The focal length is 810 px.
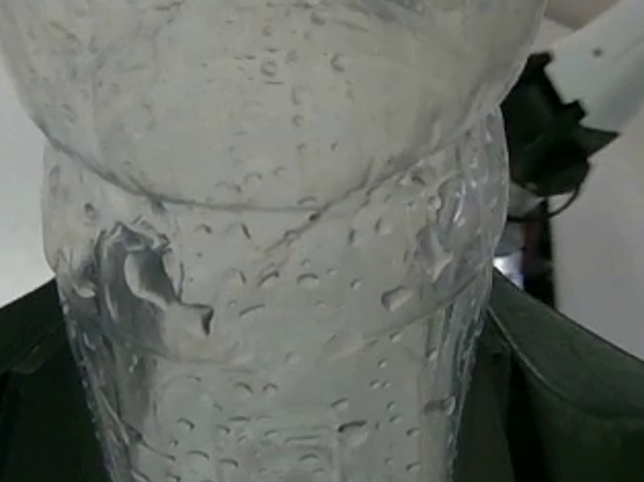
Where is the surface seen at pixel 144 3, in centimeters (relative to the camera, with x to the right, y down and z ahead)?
(-1.7, -2.3, 7.7)

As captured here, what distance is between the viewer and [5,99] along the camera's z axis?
0.568 meters

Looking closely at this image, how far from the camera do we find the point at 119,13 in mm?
77

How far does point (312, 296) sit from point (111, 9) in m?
0.038

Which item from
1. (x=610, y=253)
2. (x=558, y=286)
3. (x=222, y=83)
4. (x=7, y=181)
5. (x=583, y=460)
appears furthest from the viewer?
(x=610, y=253)

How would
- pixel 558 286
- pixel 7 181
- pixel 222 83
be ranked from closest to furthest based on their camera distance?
pixel 222 83
pixel 7 181
pixel 558 286

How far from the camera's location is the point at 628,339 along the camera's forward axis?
0.684m

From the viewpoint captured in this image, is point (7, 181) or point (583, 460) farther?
point (7, 181)

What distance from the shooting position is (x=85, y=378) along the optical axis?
100mm

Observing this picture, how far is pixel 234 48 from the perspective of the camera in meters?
0.079

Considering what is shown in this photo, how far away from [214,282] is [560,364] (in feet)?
0.123

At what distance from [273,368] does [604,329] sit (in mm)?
634

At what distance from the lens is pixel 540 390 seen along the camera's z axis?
75 mm

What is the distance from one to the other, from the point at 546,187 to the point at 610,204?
207mm

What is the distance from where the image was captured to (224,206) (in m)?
0.085

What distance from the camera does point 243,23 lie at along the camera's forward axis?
78 millimetres

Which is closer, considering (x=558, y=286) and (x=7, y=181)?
(x=7, y=181)

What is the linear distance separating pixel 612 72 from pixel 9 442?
0.504 m

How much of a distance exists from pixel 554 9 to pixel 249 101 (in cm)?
87.7

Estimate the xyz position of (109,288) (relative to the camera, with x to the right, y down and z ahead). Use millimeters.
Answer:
(-24, 5, 93)

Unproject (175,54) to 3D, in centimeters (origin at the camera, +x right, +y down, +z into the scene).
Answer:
(-1.5, -1.9, 7.9)

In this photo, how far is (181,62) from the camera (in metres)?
0.079

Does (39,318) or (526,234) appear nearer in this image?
(39,318)
